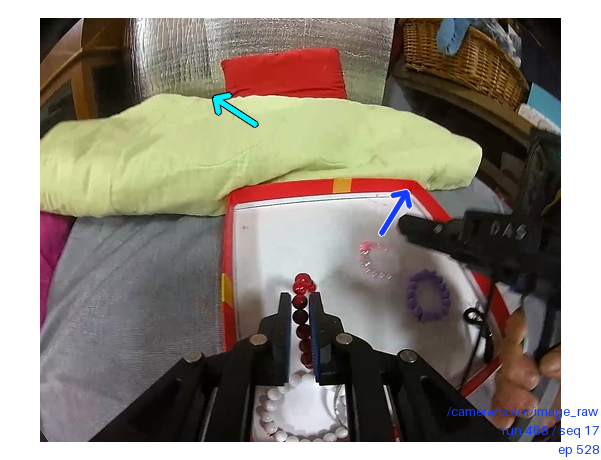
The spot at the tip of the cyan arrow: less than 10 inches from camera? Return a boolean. False
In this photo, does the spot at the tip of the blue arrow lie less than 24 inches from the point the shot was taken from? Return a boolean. True
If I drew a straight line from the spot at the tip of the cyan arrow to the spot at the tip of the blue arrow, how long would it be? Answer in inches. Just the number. 27.9
